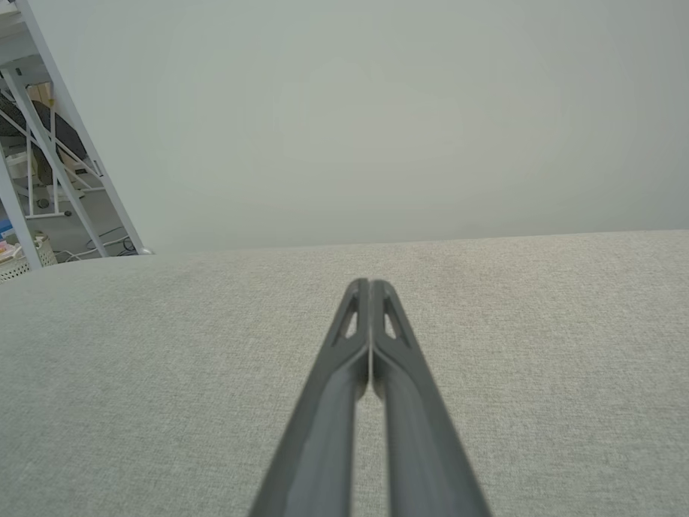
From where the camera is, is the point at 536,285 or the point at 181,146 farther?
the point at 181,146

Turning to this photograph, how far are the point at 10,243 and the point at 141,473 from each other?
5.361 feet

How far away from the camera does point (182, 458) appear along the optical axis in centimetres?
23.7

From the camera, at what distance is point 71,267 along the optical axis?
1.864 ft

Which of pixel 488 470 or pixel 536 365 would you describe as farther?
pixel 536 365

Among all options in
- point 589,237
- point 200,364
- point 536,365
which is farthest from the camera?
point 589,237

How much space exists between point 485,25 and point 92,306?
0.613m

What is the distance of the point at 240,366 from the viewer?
29.6 cm

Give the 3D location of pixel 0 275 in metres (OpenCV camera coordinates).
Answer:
(-1.204, 0.059, 1.282)

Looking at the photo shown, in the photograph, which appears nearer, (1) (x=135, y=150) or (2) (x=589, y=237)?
(2) (x=589, y=237)

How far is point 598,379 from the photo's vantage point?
0.233 m

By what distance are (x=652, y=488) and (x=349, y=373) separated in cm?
20.8

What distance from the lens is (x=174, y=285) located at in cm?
43.7

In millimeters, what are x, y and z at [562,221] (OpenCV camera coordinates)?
(370, -63, 608)

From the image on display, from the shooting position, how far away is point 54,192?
6.698 ft

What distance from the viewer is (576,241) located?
396 mm

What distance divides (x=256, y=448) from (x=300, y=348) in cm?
8.6

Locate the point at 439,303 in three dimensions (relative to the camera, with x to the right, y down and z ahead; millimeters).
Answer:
(84, 40, 325)

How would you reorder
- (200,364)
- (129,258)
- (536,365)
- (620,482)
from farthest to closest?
(129,258)
(200,364)
(536,365)
(620,482)

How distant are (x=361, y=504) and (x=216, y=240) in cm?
71.0

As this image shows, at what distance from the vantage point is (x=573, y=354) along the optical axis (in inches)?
9.95

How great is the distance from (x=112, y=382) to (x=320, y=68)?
0.507 meters

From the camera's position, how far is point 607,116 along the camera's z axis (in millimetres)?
511
